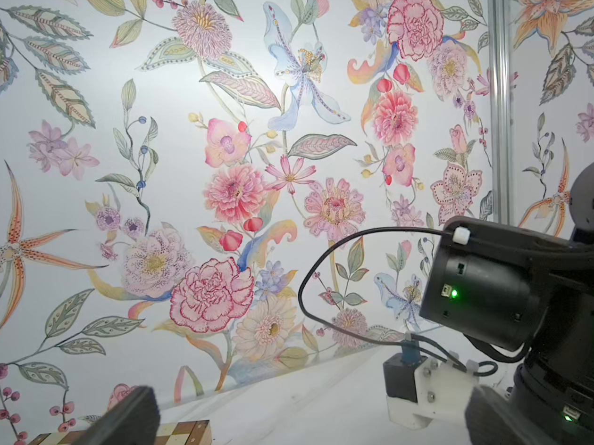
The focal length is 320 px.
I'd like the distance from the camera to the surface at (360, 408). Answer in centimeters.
48.6 centimeters from the camera.

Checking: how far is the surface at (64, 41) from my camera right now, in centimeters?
The surface at (64, 41) sits about 52.5 centimeters away.

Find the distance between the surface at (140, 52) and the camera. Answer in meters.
0.563 meters, roughly.

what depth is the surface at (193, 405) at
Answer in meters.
0.541 meters.

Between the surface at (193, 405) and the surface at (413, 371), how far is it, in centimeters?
Somewhere around 43.7 centimeters.

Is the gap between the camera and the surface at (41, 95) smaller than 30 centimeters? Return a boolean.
False

